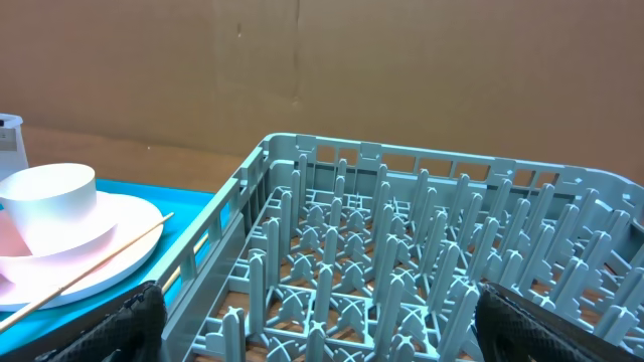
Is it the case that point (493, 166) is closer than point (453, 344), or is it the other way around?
point (453, 344)

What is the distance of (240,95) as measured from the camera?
23.64 inches

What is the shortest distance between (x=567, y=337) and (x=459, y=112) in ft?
1.750

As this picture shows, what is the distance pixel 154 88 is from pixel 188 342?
0.530 m

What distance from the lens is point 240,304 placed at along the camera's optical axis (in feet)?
1.050

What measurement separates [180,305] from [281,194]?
26.3 centimetres

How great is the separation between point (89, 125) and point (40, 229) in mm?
493

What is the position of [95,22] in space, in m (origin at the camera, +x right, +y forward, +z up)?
(-0.414, 0.597, 0.290)

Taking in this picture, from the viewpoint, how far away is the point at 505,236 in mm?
388

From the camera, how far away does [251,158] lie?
1.272ft

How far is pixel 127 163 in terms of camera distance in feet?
1.908

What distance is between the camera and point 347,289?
0.341 m

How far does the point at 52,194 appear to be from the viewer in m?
0.292

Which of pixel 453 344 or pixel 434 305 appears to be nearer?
pixel 453 344

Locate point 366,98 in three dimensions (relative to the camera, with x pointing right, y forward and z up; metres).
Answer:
(0.082, 0.562, 0.140)

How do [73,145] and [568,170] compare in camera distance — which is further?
[73,145]

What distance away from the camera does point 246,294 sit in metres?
0.332

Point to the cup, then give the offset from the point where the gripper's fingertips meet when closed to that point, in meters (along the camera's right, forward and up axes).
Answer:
[50,206], offset (-0.242, 0.197, 0.010)
